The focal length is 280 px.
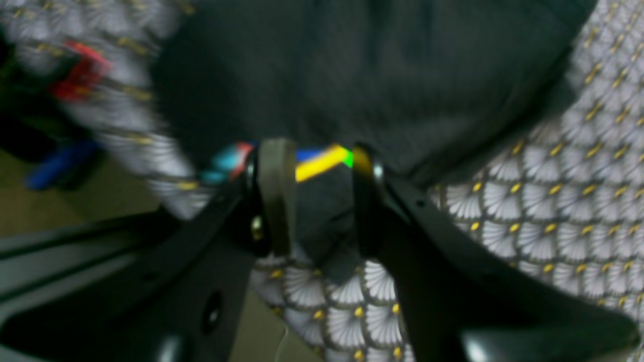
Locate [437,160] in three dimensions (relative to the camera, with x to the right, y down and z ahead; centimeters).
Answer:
(7.7, -1.4, 18.3)

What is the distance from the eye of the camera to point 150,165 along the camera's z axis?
162mm

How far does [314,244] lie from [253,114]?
3.56 inches

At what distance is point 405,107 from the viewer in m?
0.178

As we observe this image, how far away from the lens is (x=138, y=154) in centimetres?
16.2

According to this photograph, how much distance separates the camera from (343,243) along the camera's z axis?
0.576ft

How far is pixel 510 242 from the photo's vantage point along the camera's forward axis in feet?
0.627

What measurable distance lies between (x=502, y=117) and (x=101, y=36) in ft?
0.846

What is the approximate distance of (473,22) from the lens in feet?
0.599

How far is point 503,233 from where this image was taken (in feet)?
0.625

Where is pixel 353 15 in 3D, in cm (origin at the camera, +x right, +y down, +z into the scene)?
(2.0, -10.5, 17.3)

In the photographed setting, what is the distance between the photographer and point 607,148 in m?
0.194

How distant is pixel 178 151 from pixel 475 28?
20.8 centimetres

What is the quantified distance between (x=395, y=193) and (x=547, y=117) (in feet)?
0.583

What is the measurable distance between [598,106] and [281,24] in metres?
0.226

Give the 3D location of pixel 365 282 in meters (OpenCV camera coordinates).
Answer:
(0.029, 0.067, 0.184)

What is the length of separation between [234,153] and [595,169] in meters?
0.251

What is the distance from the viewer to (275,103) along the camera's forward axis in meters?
0.174
